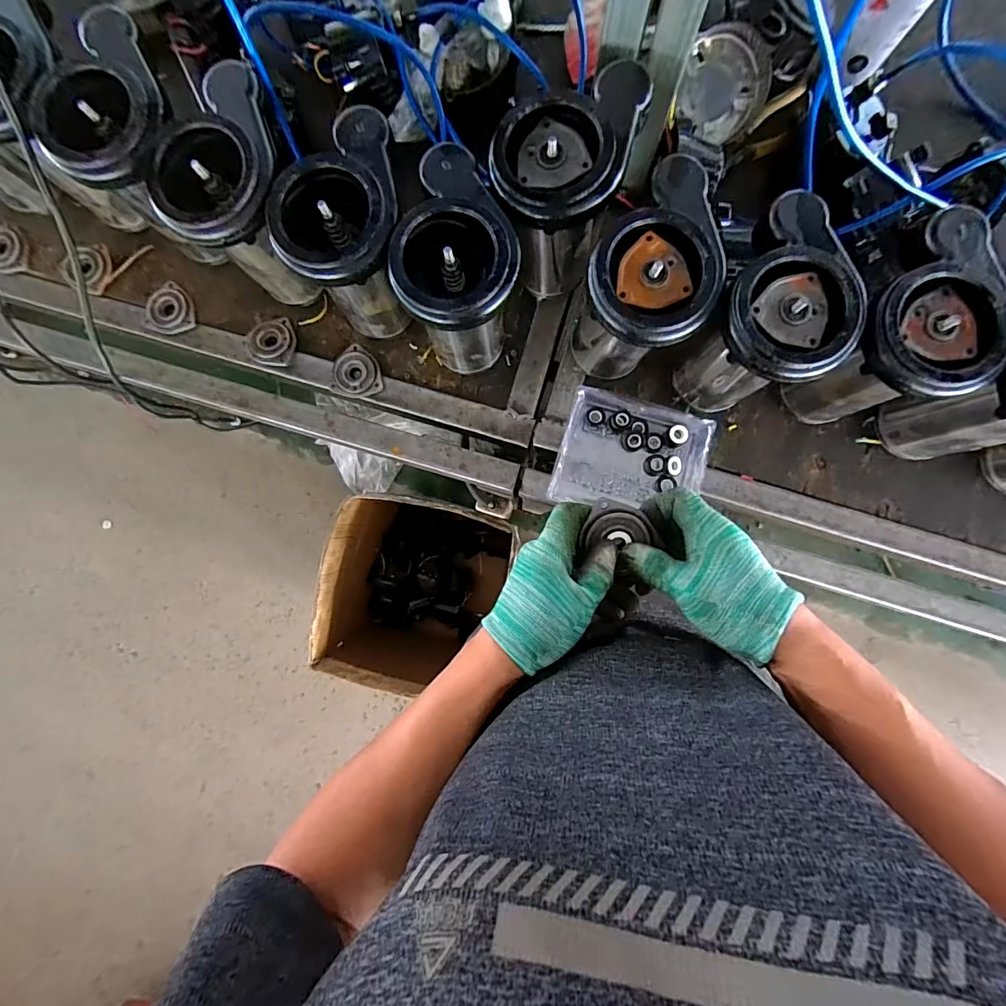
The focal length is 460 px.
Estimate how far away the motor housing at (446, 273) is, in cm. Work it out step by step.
Edges: (474, 160), (433, 350)
Real span ≈ 21.8 cm
Apparent span = √((474 − 433)² + (350 − 160)²) = 194 px
Distance from the camera = focal length × real span ÷ apparent span = 460 × 21.8 ÷ 194 = 51.7 cm
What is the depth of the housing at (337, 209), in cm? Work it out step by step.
Edges: (355, 106), (378, 339)
Real span ≈ 26.8 cm
Apparent span = √((378 − 355)² + (339 − 106)²) = 234 px
Distance from the camera = focal length × real span ÷ apparent span = 460 × 26.8 ÷ 234 = 52.7 cm
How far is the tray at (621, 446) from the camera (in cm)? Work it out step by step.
Edges: (561, 440), (703, 480)
Real span ≈ 18.2 cm
Apparent span = √((703 − 561)² + (480 − 440)²) = 148 px
Distance from the camera = focal length × real span ÷ apparent span = 460 × 18.2 ÷ 148 = 56.6 cm
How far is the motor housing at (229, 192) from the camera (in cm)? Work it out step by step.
Edges: (215, 63), (291, 305)
Real span ≈ 29.2 cm
Apparent span = √((291 − 215)² + (305 − 63)²) = 254 px
Distance from the camera = focal length × real span ÷ apparent span = 460 × 29.2 ÷ 254 = 52.9 cm
